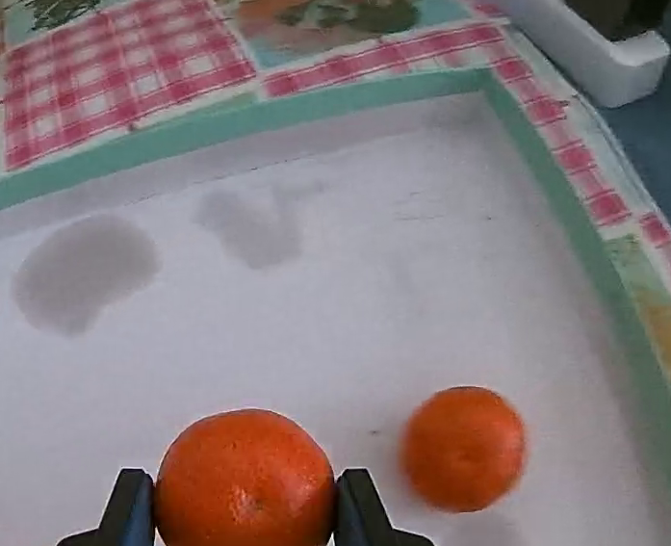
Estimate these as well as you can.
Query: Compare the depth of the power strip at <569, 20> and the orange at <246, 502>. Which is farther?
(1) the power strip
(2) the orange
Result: (1)
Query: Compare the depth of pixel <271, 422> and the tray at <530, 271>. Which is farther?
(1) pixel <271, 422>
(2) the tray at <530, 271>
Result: (2)
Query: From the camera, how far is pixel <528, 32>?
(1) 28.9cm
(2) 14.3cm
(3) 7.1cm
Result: (1)
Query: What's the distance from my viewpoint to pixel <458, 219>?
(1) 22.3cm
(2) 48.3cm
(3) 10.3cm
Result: (1)
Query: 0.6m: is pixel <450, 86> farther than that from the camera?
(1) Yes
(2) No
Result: (2)
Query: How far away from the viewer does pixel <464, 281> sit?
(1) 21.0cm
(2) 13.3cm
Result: (1)
